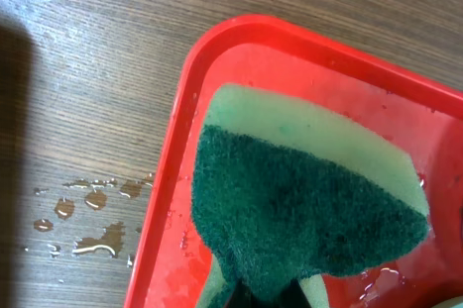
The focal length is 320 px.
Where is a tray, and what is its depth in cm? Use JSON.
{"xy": [256, 51], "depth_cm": 21.1}
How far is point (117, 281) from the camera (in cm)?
24.2
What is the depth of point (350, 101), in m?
0.23
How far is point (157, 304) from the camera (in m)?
0.25
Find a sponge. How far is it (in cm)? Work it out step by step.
Pixel: (309, 202)
Edge pixels: (192, 219), (425, 234)
Apparent size = sqrt((425 - 192)^2 + (234 - 219)^2) = 233 px
True size ≈ 6.1 cm
Depth = focal length * true size / apparent size = 320 * 6.1 / 233 = 8.4 cm
